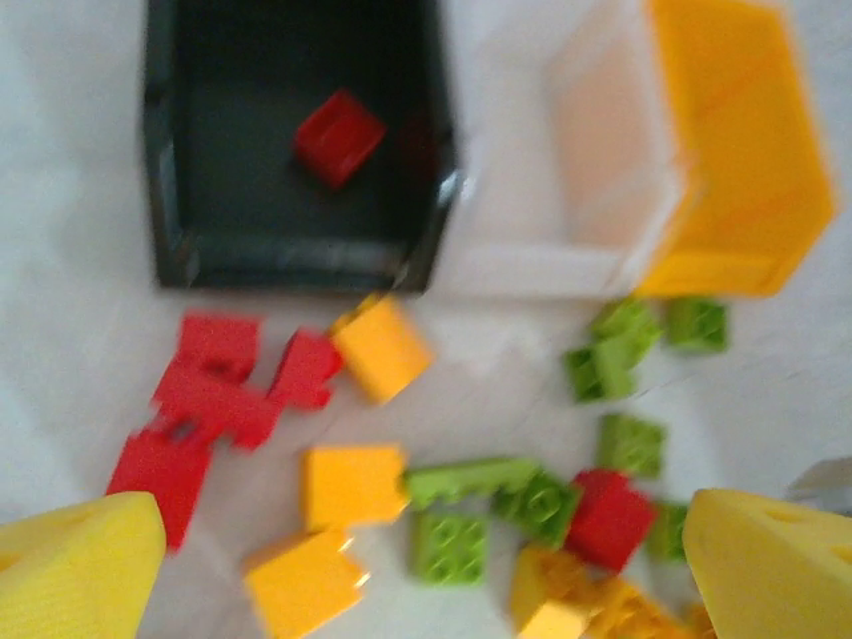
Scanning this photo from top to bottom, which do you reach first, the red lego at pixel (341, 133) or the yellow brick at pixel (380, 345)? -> The red lego.
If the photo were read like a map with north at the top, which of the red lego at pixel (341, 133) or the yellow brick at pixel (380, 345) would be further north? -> The red lego.
